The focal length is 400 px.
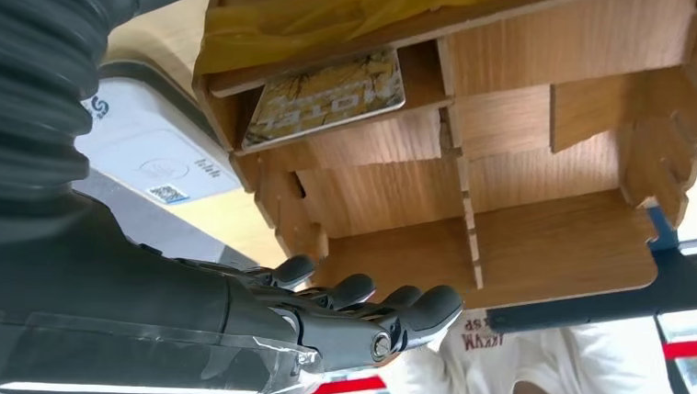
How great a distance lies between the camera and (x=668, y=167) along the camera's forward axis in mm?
192

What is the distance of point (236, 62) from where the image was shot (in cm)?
16.4

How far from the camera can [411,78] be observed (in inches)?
6.69

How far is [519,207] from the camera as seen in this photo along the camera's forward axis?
25.3cm

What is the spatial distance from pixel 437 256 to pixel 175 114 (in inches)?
7.31

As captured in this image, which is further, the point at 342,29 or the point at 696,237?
the point at 696,237

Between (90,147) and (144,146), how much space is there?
0.034 metres

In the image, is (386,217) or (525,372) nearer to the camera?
(386,217)

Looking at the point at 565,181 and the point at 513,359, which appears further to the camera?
the point at 513,359

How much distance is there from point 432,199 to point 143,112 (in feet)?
0.600

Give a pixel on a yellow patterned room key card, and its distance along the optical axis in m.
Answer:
(325, 96), 0.134 m

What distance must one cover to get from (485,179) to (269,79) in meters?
0.146

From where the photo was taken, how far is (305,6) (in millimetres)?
173

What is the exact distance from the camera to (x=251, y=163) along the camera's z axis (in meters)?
0.194

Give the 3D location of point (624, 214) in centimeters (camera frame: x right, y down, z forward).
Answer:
(16.6, 1.0, 23.3)

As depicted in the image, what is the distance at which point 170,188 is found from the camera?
30.7 centimetres

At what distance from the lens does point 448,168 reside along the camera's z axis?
0.233 m

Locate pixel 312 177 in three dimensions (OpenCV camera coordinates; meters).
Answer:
(-0.022, -0.012, 0.244)
